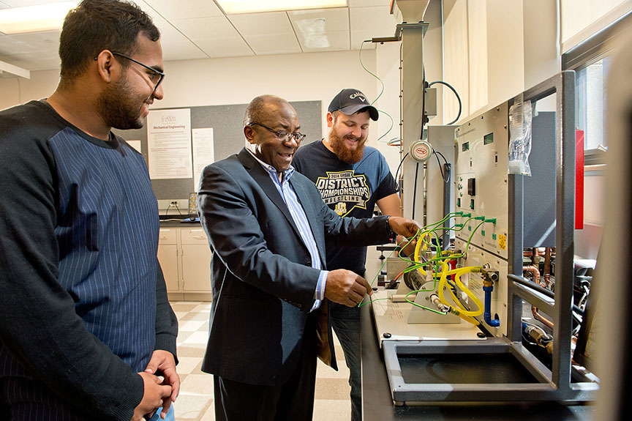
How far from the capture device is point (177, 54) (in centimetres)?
436

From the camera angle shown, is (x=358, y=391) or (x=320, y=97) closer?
(x=358, y=391)

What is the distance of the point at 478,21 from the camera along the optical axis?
8.92 ft

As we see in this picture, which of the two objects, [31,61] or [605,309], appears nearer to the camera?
[605,309]

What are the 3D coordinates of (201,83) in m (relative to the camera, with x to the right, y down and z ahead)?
(-1.42, -1.58, 4.60)

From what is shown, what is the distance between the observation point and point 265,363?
1.23m

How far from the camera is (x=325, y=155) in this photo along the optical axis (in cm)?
195

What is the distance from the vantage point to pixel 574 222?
776mm

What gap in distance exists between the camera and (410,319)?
3.76ft

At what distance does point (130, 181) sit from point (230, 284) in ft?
1.60

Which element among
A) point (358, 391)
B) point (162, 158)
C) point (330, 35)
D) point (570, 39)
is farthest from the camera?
point (162, 158)

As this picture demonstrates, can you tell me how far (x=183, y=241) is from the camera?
424cm

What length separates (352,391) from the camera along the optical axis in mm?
1770

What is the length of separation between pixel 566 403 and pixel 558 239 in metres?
0.36

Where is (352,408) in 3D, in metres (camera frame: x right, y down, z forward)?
(0.17, 0.95, 1.78)

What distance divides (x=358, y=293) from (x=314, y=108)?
11.9ft

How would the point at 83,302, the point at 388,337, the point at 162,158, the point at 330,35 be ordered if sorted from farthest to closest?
1. the point at 162,158
2. the point at 330,35
3. the point at 388,337
4. the point at 83,302

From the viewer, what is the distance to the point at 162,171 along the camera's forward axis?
4648 mm

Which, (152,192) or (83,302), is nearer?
(83,302)

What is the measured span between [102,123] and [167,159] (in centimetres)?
401

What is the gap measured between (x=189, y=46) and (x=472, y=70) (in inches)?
118

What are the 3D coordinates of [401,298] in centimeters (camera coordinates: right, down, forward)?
(31, 32, 134)

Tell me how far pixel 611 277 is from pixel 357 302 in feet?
3.15
